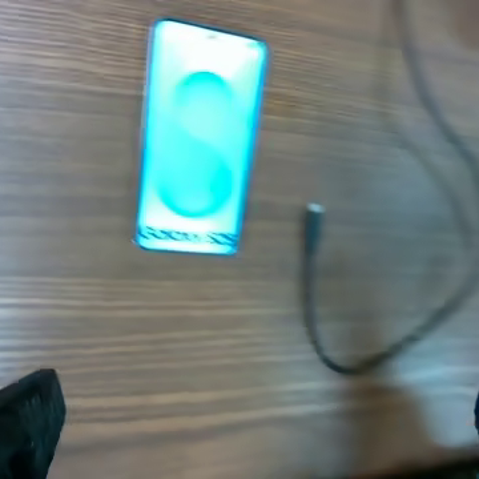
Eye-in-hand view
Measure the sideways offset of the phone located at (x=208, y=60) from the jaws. left by 4.1 centimeters
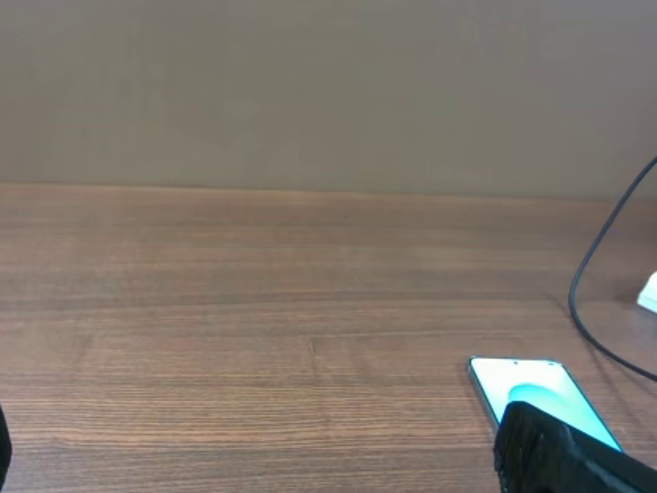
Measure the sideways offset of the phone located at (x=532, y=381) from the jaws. right by 19.1 centimeters
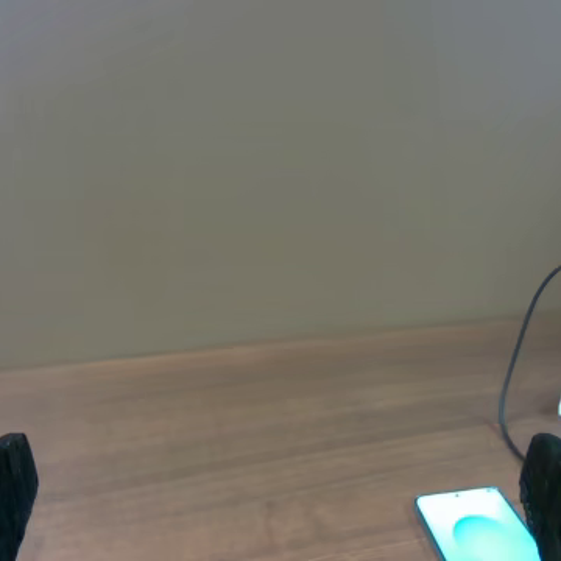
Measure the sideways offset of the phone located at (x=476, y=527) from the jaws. right by 13.7 centimeters
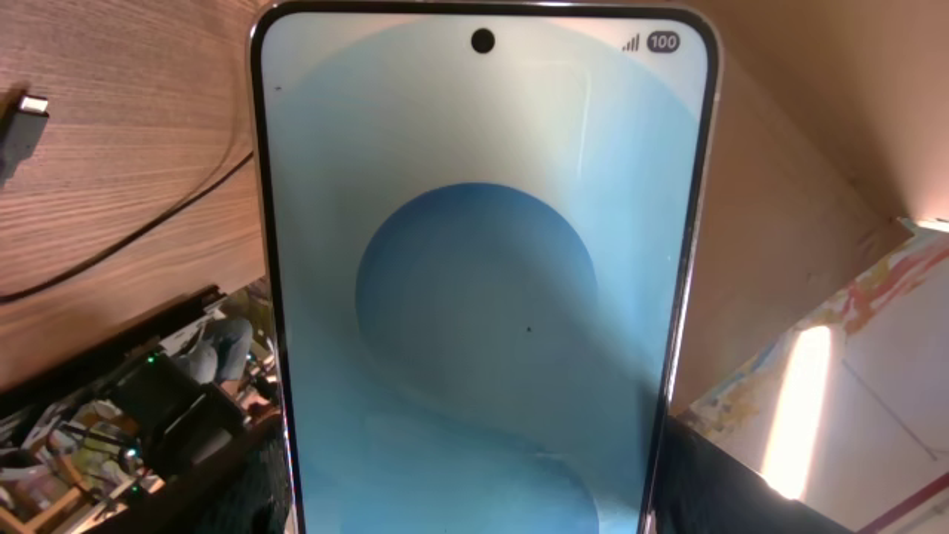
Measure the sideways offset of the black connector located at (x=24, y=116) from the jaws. left by 18.2 centimeters
